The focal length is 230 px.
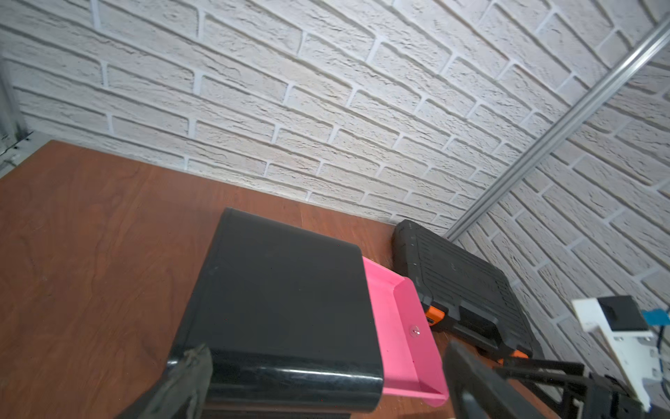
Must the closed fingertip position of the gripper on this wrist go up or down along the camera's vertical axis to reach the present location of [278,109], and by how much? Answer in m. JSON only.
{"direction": "up", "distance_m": 0.275}

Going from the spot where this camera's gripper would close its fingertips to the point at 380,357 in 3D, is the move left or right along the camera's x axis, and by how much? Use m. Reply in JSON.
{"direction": "right", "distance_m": 0.051}

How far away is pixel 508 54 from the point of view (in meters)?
0.521

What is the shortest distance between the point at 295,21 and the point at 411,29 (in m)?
0.227

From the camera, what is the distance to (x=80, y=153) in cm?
47.0

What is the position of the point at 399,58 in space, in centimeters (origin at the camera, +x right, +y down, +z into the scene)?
(14.6, -31.1, 49.5)

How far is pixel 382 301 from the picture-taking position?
402 millimetres

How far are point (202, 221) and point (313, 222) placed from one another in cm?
25.5

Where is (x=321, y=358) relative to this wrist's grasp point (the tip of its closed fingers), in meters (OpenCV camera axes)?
(-0.008, 0.069, 0.116)

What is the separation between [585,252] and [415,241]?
0.408 meters

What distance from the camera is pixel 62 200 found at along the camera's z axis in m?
0.395

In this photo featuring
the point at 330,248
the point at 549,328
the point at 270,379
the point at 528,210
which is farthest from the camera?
the point at 528,210

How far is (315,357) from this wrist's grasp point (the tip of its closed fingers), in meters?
0.134

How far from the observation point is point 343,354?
0.222 m

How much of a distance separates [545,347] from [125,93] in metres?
1.119

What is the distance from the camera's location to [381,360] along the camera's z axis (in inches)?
9.28

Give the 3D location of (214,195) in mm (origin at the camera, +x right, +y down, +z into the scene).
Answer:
(-265, -45, 541)

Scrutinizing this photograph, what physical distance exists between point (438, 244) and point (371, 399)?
1.724ft

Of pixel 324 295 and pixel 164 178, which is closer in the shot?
pixel 324 295

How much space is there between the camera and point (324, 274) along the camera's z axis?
27.7cm

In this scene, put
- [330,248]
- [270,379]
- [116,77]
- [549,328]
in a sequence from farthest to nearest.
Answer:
[549,328], [116,77], [330,248], [270,379]

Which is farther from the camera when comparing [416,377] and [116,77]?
[116,77]

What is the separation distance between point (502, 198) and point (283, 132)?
72.2 centimetres

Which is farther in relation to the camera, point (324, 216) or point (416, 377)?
point (324, 216)

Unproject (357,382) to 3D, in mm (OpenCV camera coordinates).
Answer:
(25, 141, 213)

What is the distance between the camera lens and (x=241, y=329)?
0.199 meters

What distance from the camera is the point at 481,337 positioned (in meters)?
0.524
